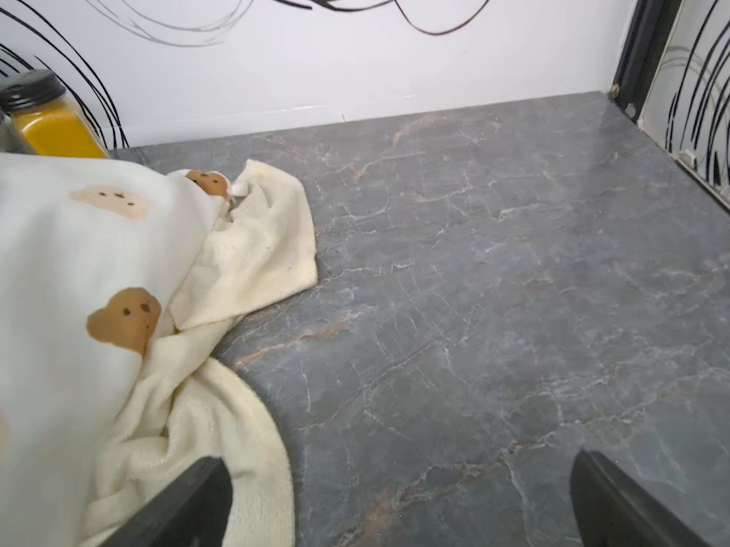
Input: What's the remaining forward stroke to the yellow jar at pixel <33, 96> (cm)? A rough figure will do. Format: JSON
Output: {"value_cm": 24}
Input: how much left or right till im lined up with the yellow jar at pixel <33, 96>
In cm, please. A rough figure will do. Format: JSON Count left as positive.
Output: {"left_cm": 28}
Input: Wrist camera view: which way, up or down, to aim the gripper at the yellow jar at pixel <33, 96>? Format: JSON
Output: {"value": "up"}
